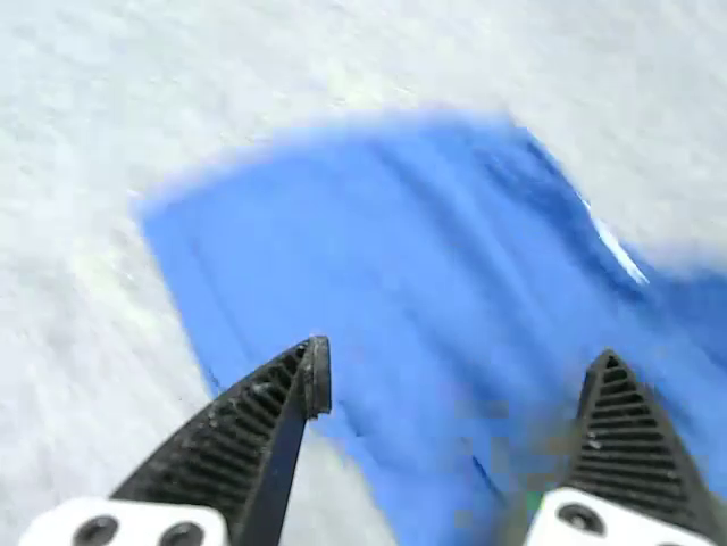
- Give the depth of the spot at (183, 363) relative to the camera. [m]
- Around 0.236 m.
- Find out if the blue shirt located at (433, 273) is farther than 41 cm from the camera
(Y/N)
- N
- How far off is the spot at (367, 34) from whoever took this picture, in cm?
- Estimated at 26.4 cm.
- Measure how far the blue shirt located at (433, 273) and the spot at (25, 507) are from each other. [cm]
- Approximately 20.7 cm.
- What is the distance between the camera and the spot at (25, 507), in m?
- 0.224 m from the camera.
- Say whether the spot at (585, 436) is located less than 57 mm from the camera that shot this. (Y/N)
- N
